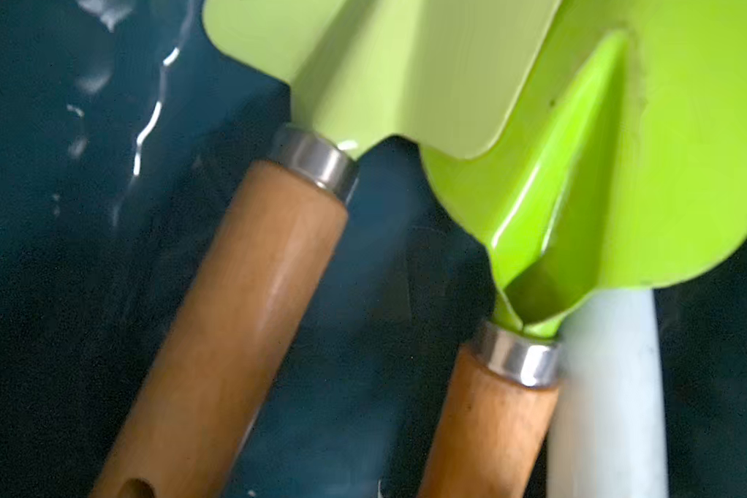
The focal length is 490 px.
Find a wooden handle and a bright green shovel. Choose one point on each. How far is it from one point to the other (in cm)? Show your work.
Wooden handle: at (164, 474), depth ~ 8.6 cm
Bright green shovel: at (617, 191), depth ~ 9.1 cm
Difference in the image plane ~ 9.4 cm
Depth difference = 9.1 - 8.6 = 0.5 cm
Total distance = sqrt(difference in the image plane**2 + depth difference**2) = sqrt(9.4**2 + 0.5**2) = 9.4 cm
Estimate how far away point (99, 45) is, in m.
0.09
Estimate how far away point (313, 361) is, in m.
0.12
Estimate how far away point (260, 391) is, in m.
0.09
